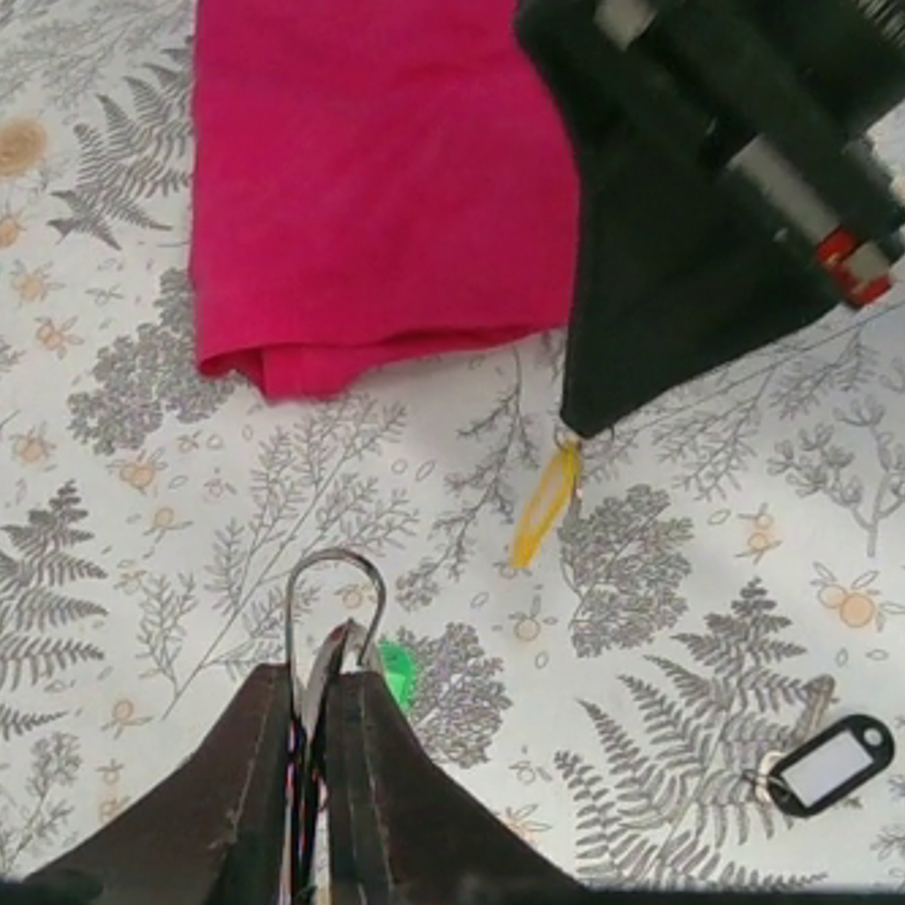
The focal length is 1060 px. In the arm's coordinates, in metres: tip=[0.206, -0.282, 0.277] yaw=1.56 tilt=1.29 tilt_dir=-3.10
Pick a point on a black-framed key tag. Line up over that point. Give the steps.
Black-framed key tag: at (852, 751)
Going straight down, the gripper lands at: (450, 892)
Error right in the image: about 0.145 m
Error up in the image: about 0.043 m
Image right, in the arm's axes = (cos(yaw), sin(yaw)) = (cos(1.56), sin(1.56)) = (0.011, 1.000)
Image up, in the arm's axes = (-sin(yaw), cos(yaw)) = (-1.000, 0.011)
Move = error right * image right + error up * image up = 0.145 * (0.011, 1.000) + 0.043 * (-1.000, 0.011) = (-0.041, 0.145) m
Goal = tip + move = (0.206, -0.282) + (-0.041, 0.145) = (0.165, -0.137) m
Distance to move = sqrt((-0.041)^2 + 0.145^2) = 0.151 m
Lined up to begin with (within 0.02 m)? 0.151 >= 0.02, so no
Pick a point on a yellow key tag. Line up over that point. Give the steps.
Yellow key tag: at (561, 471)
Going straight down, the gripper lands at: (450, 892)
Error right in the image: about 0.054 m
Error up in the image: about 0.165 m
Image right, in the arm's axes = (cos(yaw), sin(yaw)) = (cos(1.56), sin(1.56)) = (0.011, 1.000)
Image up, in the arm's axes = (-sin(yaw), cos(yaw)) = (-1.000, 0.011)
Move = error right * image right + error up * image up = 0.054 * (0.011, 1.000) + 0.165 * (-1.000, 0.011) = (-0.164, 0.056) m
Goal = tip + move = (0.206, -0.282) + (-0.164, 0.056) = (0.042, -0.226) m
Distance to move = sqrt((-0.164)^2 + 0.056^2) = 0.173 m
Lined up to begin with (within 0.02 m)? 0.173 >= 0.02, so no
